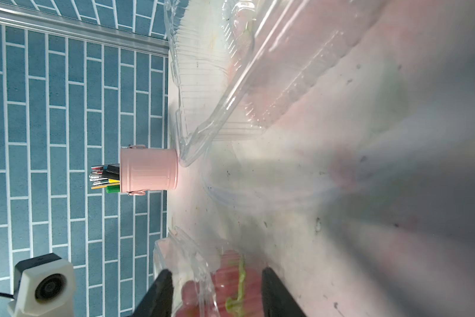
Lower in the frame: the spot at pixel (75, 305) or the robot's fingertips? the spot at pixel (75, 305)
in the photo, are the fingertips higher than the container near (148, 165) no
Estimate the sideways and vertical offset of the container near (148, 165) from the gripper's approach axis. left: 0.130 meters, down: 0.107 meters
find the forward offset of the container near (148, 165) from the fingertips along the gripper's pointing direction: 0.302 meters
